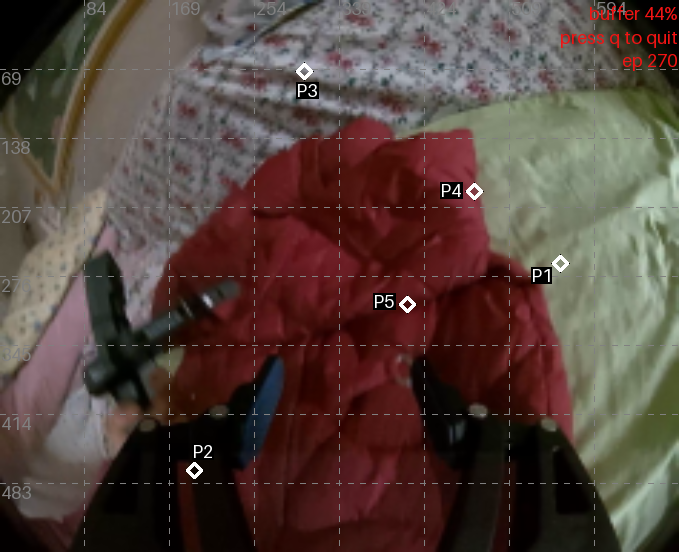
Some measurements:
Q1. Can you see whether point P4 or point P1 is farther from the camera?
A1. point P4

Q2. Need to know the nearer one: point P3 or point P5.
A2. point P5

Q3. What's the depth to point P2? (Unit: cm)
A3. 4.8

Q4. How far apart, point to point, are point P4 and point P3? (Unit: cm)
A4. 32.4

